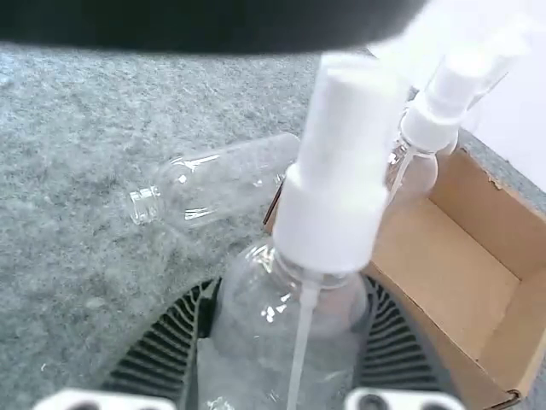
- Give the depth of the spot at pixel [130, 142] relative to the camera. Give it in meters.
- Roughly 0.260 m.
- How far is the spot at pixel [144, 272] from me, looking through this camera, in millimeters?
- Looks like 205 mm.
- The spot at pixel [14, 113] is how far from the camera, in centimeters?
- Approximately 24.3 cm.
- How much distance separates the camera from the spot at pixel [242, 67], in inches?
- The camera is 14.2 in from the spot at pixel [242, 67].
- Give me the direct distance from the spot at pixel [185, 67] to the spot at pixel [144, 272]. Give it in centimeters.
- Best guess: 20.2 cm.
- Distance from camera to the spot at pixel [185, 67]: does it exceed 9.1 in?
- Yes
